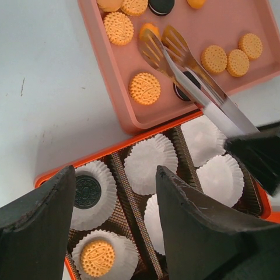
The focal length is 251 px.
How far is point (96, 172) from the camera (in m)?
0.349
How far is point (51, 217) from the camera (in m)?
0.093
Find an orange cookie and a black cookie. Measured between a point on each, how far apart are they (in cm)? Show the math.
Orange cookie: at (96, 258), depth: about 34.1 cm
Black cookie: at (87, 191), depth: about 34.3 cm
Gap across the image: about 9.2 cm
Depth gap = 34.3 - 34.1 = 0.2 cm
Straight-line distance = sqrt(gap across the image^2 + depth gap^2) = sqrt(9.2^2 + 0.2^2) = 9.2 cm
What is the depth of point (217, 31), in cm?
43.5
